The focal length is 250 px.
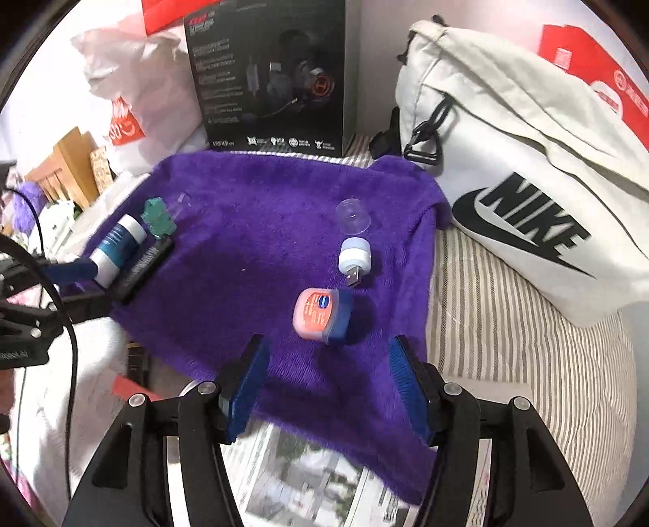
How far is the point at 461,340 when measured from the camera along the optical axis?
16.2 cm

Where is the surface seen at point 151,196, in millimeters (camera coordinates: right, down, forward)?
(-227, -100, 246)

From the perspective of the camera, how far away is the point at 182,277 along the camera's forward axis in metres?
0.190

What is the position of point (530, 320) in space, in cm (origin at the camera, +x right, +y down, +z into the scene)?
(17.9, 4.0, 16.7)

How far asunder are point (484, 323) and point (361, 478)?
14.5cm

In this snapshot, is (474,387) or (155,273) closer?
(474,387)

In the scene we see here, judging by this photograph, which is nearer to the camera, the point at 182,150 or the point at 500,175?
the point at 500,175

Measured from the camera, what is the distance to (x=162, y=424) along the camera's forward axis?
0.058 meters

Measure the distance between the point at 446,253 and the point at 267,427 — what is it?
0.661 feet

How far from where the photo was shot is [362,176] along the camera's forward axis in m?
0.216

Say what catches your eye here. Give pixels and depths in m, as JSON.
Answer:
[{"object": "pink-lidded blue jar", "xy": [323, 310], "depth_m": 0.150}]

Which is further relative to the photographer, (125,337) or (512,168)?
(125,337)

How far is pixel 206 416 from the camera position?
2.36 inches

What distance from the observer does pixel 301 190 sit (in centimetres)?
23.7

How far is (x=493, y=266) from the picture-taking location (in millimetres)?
199

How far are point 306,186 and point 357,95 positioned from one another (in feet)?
0.622

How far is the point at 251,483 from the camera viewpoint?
0.358ft

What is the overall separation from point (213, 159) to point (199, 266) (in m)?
0.143
